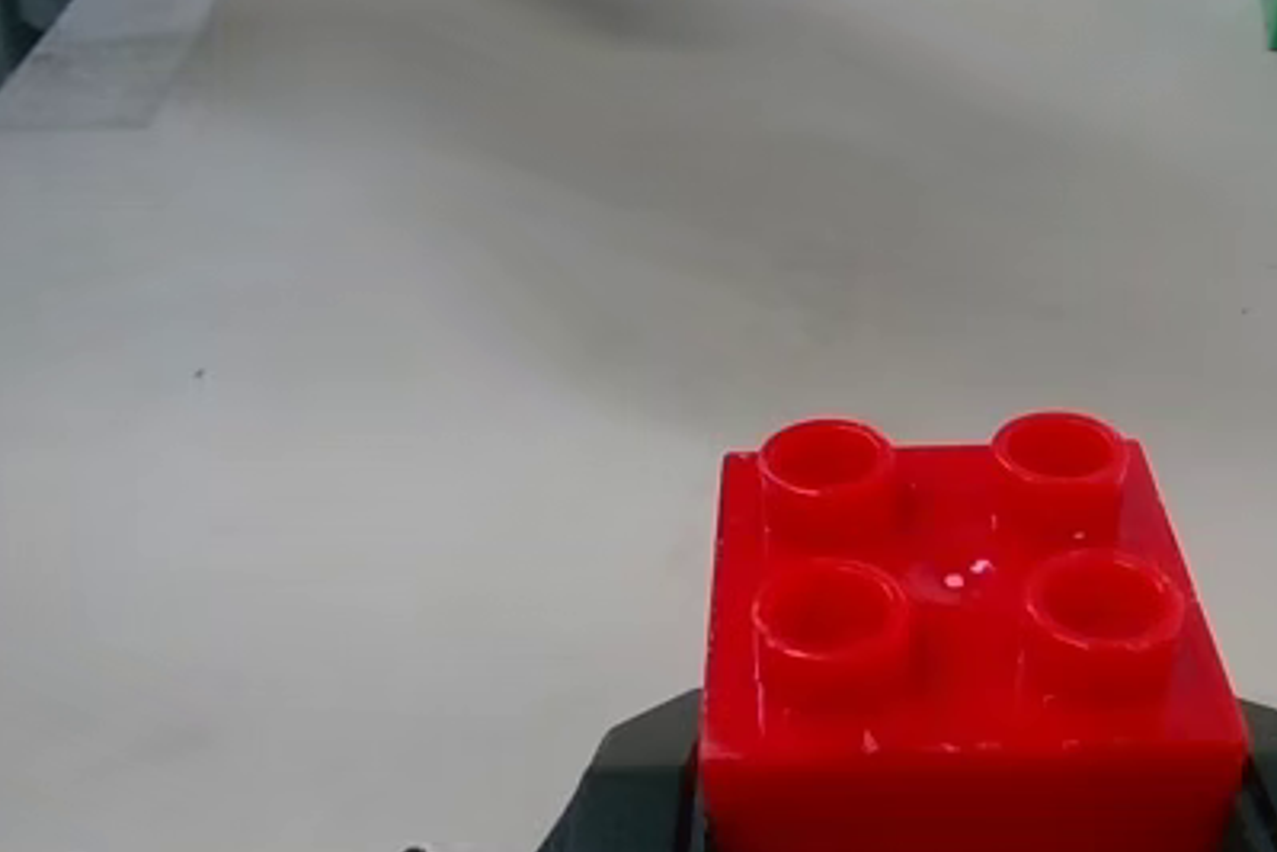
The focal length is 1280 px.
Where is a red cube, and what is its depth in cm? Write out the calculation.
Pixel: (971, 754)
Opposite edges: (702, 766), (1243, 750)
Apparent span = √((1243 − 702)² + (766 − 750)²) = 541 px
Real span ≈ 3.0 cm
Depth = focal length × real span / apparent span = 1280 × 3.0 / 541 = 7.1 cm
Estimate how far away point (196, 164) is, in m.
0.193
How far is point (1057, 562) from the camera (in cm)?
7.5
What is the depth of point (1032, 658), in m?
0.072
